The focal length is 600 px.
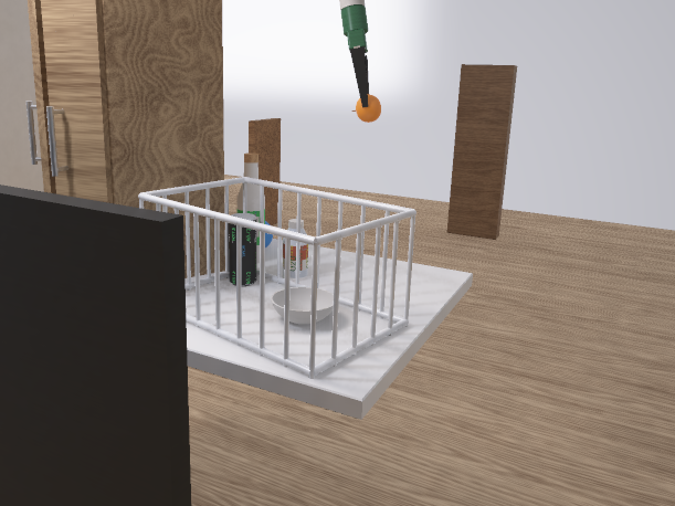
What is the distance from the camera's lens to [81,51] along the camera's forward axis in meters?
0.984

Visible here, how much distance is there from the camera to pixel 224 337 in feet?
3.023

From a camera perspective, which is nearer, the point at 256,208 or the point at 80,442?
the point at 80,442

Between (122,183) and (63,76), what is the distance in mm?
206

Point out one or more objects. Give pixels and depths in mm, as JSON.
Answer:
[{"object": "bowl", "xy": [303, 303], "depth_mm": 1051}, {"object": "can", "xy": [246, 252], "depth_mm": 1129}]

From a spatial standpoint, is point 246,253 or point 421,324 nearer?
point 421,324

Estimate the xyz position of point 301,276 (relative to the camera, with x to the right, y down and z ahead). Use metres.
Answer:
(-0.074, 0.048, 1.211)

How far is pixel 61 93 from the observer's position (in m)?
1.018

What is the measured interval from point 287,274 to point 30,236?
0.421m

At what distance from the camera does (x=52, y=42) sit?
0.996m

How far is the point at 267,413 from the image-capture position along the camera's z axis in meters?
2.055

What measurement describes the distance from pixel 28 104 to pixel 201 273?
18.00 inches

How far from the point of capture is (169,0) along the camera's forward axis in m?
1.022

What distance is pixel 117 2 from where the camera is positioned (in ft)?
3.185

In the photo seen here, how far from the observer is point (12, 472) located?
503 mm

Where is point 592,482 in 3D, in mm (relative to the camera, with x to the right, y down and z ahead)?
(733, 659, 1801)

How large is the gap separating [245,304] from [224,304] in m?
0.037

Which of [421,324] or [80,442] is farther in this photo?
[421,324]
